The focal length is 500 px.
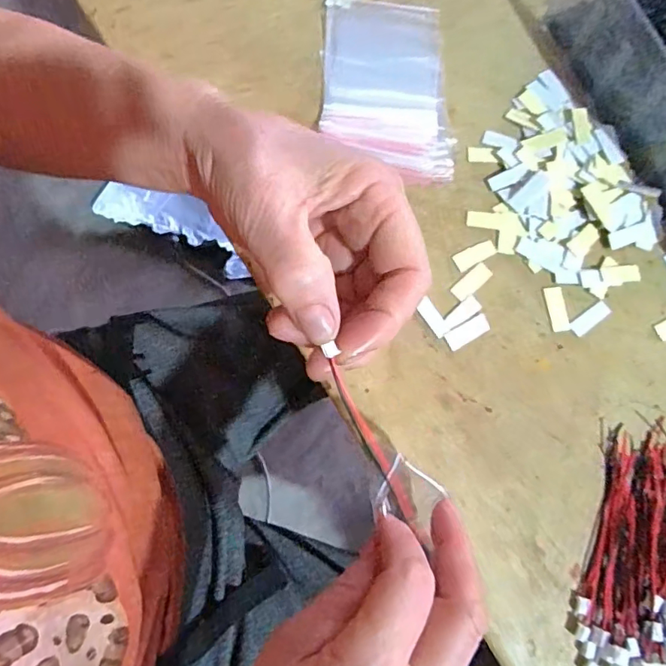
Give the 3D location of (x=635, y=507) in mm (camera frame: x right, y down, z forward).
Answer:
(167, 96, 278)

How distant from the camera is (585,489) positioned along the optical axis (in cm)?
28.5

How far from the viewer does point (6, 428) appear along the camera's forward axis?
0.241 m

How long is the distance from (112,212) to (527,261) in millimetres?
947

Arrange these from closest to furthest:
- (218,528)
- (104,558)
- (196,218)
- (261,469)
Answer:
(104,558)
(218,528)
(261,469)
(196,218)

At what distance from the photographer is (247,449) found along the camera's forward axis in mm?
517

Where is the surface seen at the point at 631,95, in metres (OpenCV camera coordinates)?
(0.189, -0.151, 0.319)

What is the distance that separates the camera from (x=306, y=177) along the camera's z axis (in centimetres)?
19.2

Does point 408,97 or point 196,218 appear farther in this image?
point 196,218

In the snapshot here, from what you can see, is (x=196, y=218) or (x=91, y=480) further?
(x=196, y=218)

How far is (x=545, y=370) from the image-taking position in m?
0.302

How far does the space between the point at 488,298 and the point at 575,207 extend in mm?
83

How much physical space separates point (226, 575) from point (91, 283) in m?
0.838

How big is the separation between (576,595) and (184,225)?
1.001 meters

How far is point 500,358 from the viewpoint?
0.303 metres

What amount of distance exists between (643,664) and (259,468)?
0.789 meters

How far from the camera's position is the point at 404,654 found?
181 millimetres

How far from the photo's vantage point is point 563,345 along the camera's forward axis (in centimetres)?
30.5

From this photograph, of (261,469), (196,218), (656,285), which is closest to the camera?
(656,285)

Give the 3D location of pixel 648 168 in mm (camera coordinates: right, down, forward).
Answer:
(199, -104, 318)

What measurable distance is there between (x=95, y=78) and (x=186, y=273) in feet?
2.843

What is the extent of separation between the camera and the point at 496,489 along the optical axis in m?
0.283

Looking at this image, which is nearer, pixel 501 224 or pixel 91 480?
pixel 91 480
